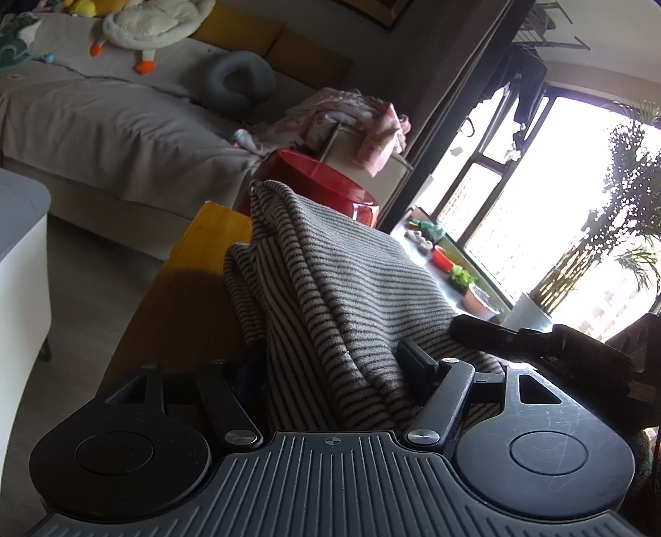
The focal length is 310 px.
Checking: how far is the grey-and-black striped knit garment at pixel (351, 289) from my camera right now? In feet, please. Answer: 0.4
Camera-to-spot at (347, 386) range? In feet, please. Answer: 0.3
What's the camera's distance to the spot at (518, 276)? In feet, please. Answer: 7.9
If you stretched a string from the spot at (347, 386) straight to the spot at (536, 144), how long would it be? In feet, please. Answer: 11.1
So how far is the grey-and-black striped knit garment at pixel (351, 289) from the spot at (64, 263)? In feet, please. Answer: 3.3
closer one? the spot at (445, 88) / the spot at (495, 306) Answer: spot at (445, 88)
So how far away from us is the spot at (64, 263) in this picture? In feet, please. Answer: 2.3
